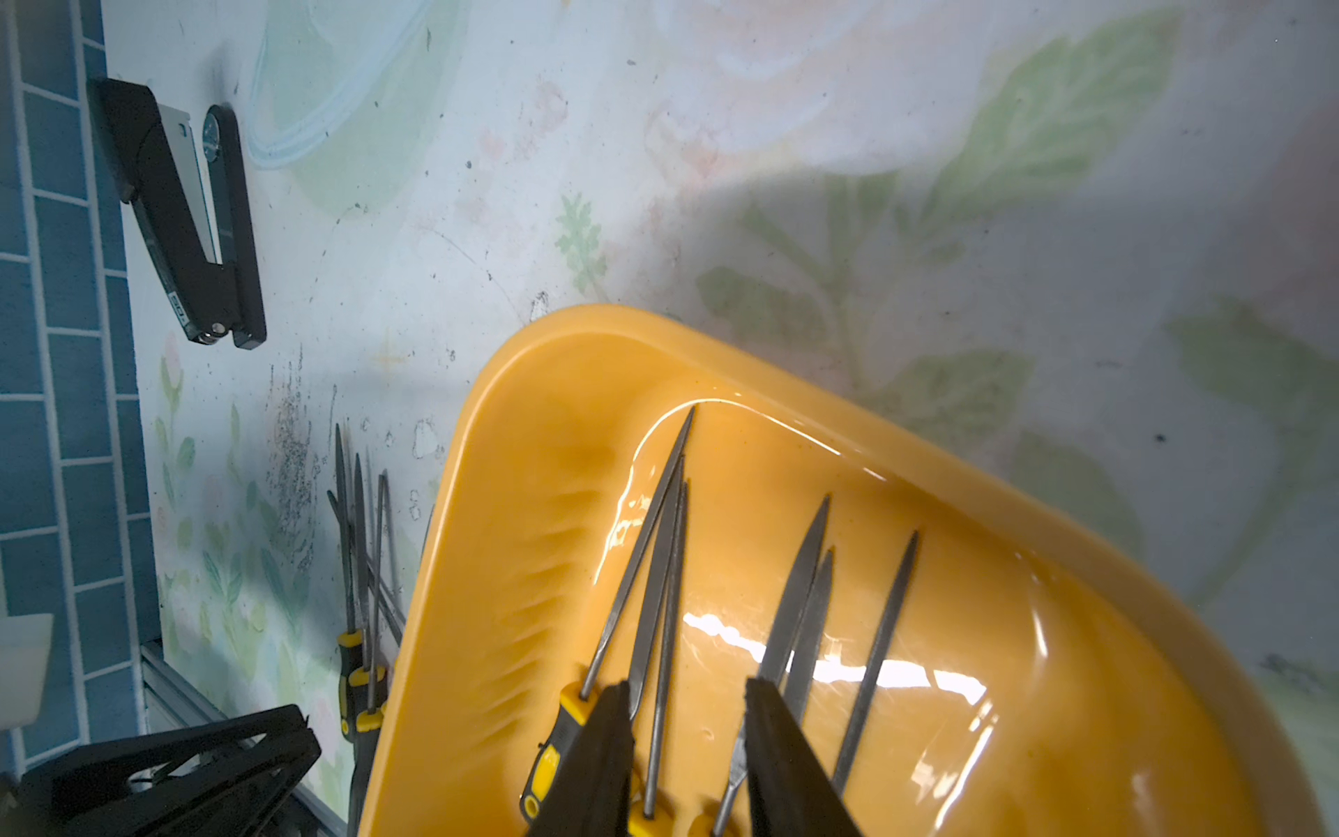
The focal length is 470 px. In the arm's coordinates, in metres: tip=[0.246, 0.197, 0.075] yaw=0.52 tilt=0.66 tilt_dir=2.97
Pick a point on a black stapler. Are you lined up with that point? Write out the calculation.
Black stapler: at (211, 289)
Spot straight below the gripper: (777, 594)
Error right in the image ≈ -0.367 m
Error up in the image ≈ 0.122 m
Image right, in the arm's axes = (cos(yaw), sin(yaw)) = (cos(0.52), sin(0.52)) = (0.868, 0.497)
Image up, in the arm's axes = (-sin(yaw), cos(yaw)) = (-0.497, 0.868)
Move = error right * image right + error up * image up = -0.367 * (0.868, 0.497) + 0.122 * (-0.497, 0.868) = (-0.379, -0.077) m
Goal = tip + move = (0.246, 0.197) + (-0.379, -0.077) = (-0.133, 0.120) m
Length of the move = sqrt((-0.379)^2 + (-0.077)^2) = 0.387 m
Lined up (within 0.02 m)? 0.387 >= 0.02, so no
